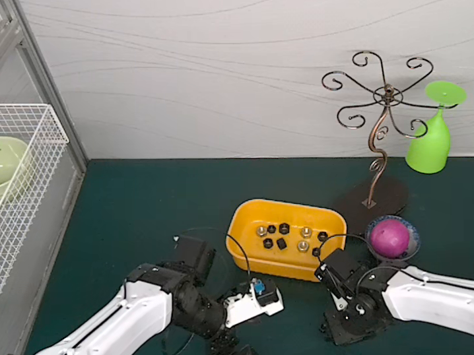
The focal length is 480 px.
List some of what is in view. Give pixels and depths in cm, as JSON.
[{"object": "brown metal cup stand", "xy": [389, 98], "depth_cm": 90.3}, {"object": "small blue patterned bowl", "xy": [391, 237], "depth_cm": 100.1}, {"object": "magenta ball", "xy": [389, 237], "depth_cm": 100.4}, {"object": "green plastic goblet", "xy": [426, 153], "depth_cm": 95.7}]
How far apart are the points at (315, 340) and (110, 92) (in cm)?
71.7
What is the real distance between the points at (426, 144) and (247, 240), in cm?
43.1
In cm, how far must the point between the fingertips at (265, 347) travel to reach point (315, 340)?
14.9
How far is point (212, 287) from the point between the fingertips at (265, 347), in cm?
15.6
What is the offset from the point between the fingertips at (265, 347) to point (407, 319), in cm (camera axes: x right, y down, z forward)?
20.6, -8.3, -15.5
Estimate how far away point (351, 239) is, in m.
1.034
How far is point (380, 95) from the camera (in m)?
0.917
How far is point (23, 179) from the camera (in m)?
0.691
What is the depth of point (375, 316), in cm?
69.3
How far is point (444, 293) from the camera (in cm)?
60.8
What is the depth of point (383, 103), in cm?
91.4
